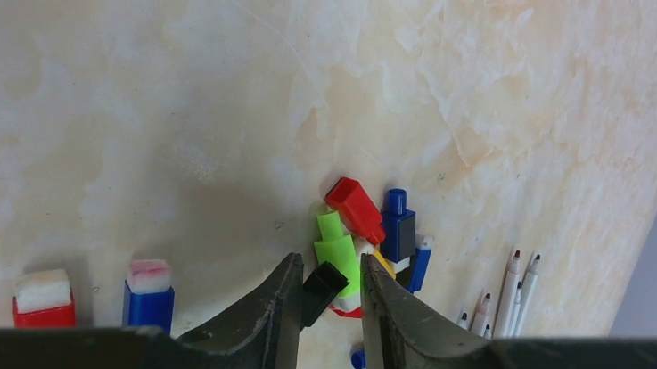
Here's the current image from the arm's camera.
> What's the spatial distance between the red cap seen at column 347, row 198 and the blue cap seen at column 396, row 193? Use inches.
Approximately 1.3 inches
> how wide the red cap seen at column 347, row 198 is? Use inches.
Approximately 0.6 inches
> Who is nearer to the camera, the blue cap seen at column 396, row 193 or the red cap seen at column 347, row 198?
The red cap
